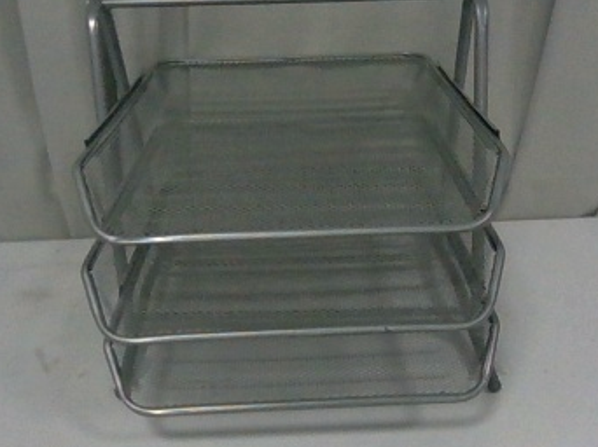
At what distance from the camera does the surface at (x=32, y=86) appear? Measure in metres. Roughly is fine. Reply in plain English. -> In this image, the depth of the surface at (x=32, y=86) is roughly 0.67 metres.
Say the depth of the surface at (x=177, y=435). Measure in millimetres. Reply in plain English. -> The camera sees the surface at (x=177, y=435) at a depth of 476 millimetres.
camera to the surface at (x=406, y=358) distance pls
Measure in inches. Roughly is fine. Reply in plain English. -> Measured from the camera, the surface at (x=406, y=358) is 22 inches away.
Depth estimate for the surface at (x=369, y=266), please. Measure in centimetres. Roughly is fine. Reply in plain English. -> The estimated depth of the surface at (x=369, y=266) from the camera is 67 centimetres.
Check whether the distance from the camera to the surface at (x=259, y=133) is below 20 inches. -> no
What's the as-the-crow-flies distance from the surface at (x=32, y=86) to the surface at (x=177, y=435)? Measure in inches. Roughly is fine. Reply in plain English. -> Taking depth into account, the surface at (x=32, y=86) and the surface at (x=177, y=435) are 15 inches apart.
